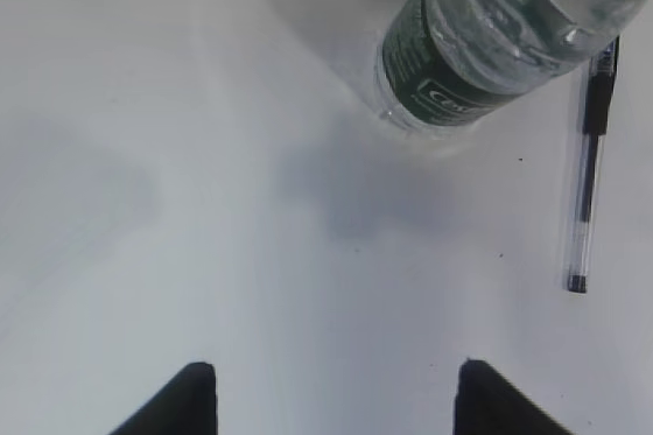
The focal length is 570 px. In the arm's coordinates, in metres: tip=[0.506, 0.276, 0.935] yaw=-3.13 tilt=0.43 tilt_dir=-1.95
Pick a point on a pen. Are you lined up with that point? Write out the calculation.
Pen: at (602, 78)
Going straight down, the gripper lands at: (275, 325)
Gap right in the picture ≈ 0.170 m
Gap up in the picture ≈ 0.130 m
Picture right, in the arm's axes = (cos(yaw), sin(yaw)) = (cos(-3.13), sin(-3.13)) = (-1.000, -0.012)
Picture up, in the arm's axes = (-sin(yaw), cos(yaw)) = (0.012, -1.000)
Move = gap right × picture right + gap up × picture up = 0.170 × (-1.000, -0.012) + 0.130 × (0.012, -1.000) = (-0.168, -0.132) m
Goal = tip + move = (0.506, 0.276) + (-0.168, -0.132) = (0.338, 0.144) m
Distance to move = √((-0.168)² + (-0.132)²) = 0.214 m
Lined up (within 0.02 m)? 0.214 ≥ 0.02, so no
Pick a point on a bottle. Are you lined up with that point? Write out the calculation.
Bottle: at (462, 51)
Going straight down, the gripper lands at: (275, 325)
Gap right in the picture ≈ 0.053 m
Gap up in the picture ≈ 0.101 m
Picture right, in the arm's axes = (cos(yaw), sin(yaw)) = (cos(-3.13), sin(-3.13)) = (-1.000, -0.012)
Picture up, in the arm's axes = (-sin(yaw), cos(yaw)) = (0.012, -1.000)
Move = gap right × picture right + gap up × picture up = 0.053 × (-1.000, -0.012) + 0.101 × (0.012, -1.000) = (-0.052, -0.102) m
Goal = tip + move = (0.506, 0.276) + (-0.052, -0.102) = (0.454, 0.174) m
Distance to move = √((-0.052)² + (-0.102)²) = 0.114 m
Lined up (within 0.02 m)? 0.114 ≥ 0.02, so no
